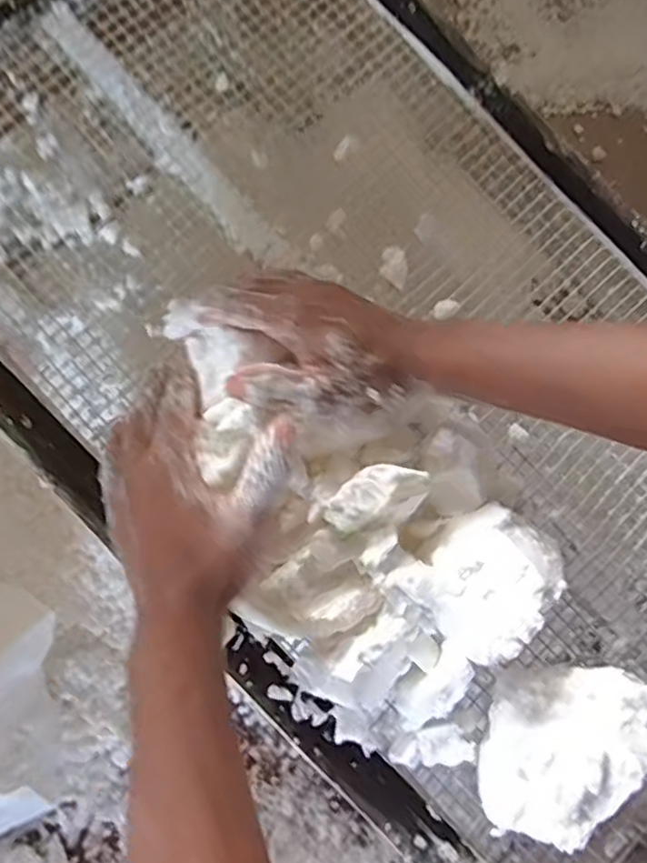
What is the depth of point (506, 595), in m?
0.372
